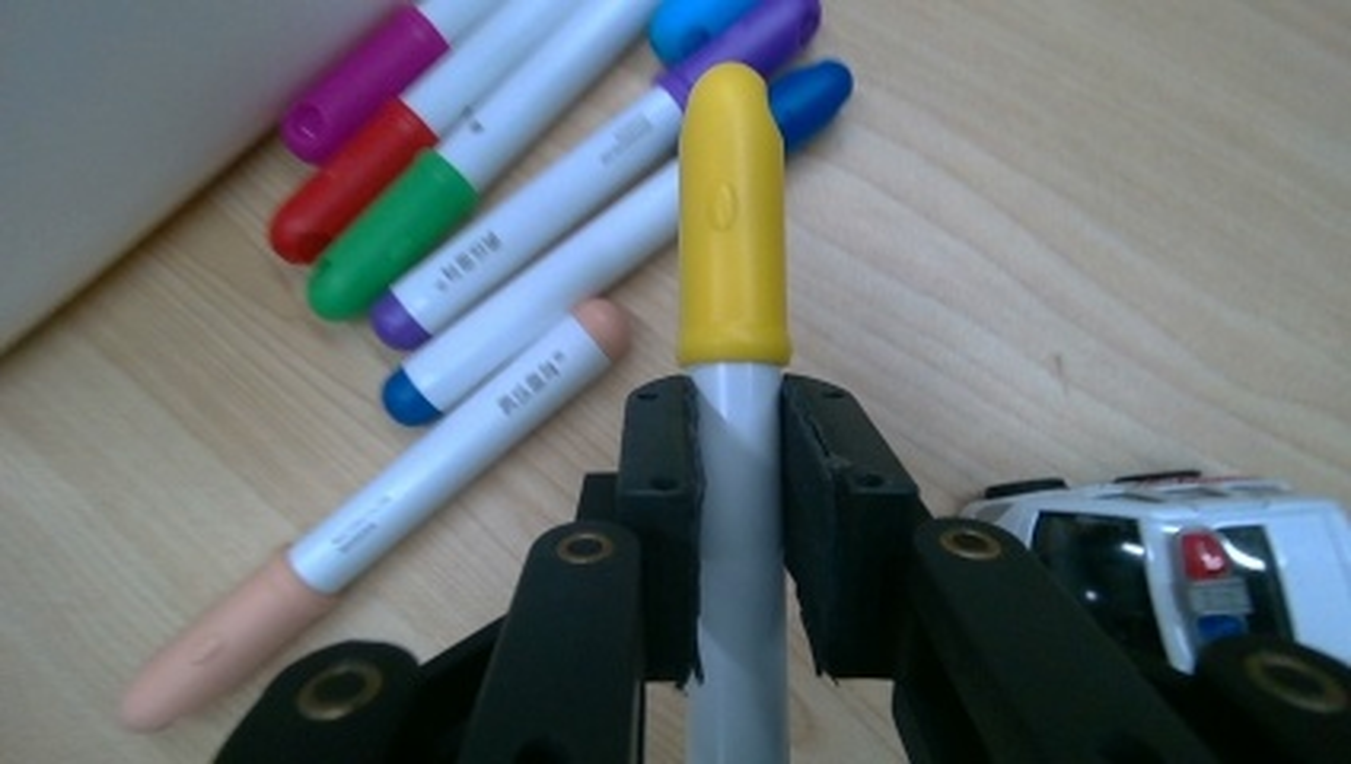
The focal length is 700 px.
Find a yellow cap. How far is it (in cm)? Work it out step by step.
Position in the image: (734, 205)
Opposite edges: (683, 214), (782, 214)
Span in the image = 782 - 683 = 99 px
Actual span ≈ 1.4 cm
Distance = focal length · actual span / span in the image = 700 · 1.4 / 99 = 9.9 cm
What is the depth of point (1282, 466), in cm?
15.6
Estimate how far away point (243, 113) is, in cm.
16.0
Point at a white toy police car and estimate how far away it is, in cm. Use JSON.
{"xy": [1164, 539], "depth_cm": 11.6}
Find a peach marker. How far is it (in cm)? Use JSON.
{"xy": [368, 526], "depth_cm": 14.5}
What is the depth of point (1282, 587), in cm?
11.4
